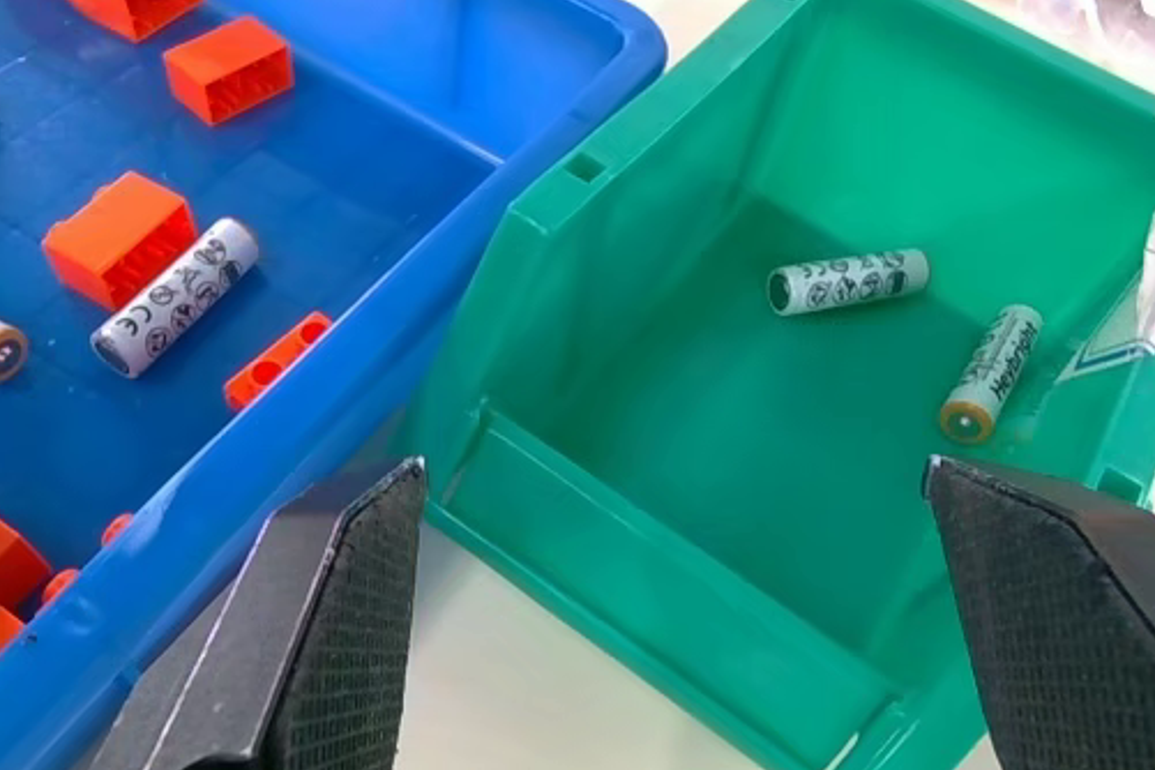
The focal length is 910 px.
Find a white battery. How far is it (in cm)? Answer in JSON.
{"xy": [192, 284], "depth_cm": 23.3}
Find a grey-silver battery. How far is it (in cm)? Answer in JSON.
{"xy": [833, 284], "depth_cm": 26.6}
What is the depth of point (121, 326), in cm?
22.0
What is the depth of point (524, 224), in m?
0.18
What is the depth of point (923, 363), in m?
0.28
